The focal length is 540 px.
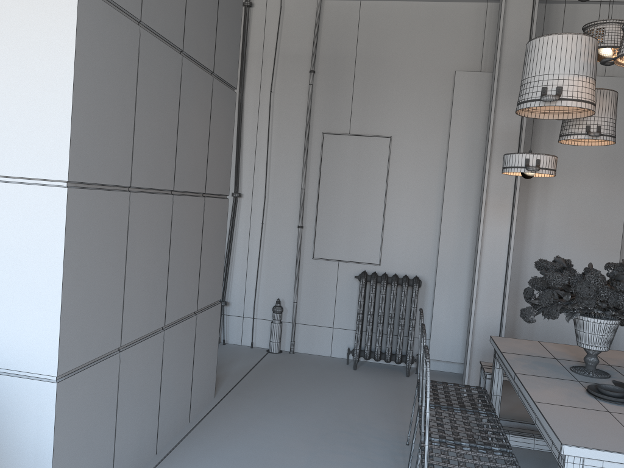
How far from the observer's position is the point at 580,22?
5188mm

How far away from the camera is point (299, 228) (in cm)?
568

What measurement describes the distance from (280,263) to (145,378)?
112 inches

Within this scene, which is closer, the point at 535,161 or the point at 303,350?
the point at 535,161

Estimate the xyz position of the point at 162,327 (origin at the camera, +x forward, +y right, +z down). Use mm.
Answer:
(3271, -906, 566)

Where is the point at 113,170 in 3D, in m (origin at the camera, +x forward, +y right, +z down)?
(2.55, -0.94, -0.30)

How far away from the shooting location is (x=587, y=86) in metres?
2.87

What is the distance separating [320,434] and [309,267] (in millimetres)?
2232

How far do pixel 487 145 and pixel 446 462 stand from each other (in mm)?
3023

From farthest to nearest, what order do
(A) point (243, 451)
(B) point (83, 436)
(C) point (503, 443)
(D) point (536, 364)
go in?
(A) point (243, 451)
(D) point (536, 364)
(C) point (503, 443)
(B) point (83, 436)

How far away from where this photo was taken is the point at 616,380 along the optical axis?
9.53 ft

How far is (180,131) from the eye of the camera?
3.24 m

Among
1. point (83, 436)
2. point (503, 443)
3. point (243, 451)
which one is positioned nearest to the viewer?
point (83, 436)

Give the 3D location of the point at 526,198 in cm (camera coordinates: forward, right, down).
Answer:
(518, 205, -34)

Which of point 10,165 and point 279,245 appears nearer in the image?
point 10,165

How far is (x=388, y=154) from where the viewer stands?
555cm

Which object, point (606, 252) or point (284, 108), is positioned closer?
point (606, 252)

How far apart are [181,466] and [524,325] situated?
3.52 metres

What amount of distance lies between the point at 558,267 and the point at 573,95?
0.95 metres

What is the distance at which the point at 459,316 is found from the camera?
5.33 m

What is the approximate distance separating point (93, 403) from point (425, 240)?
377 cm

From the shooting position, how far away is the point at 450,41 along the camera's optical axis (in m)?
5.40

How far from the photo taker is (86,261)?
2.40 meters
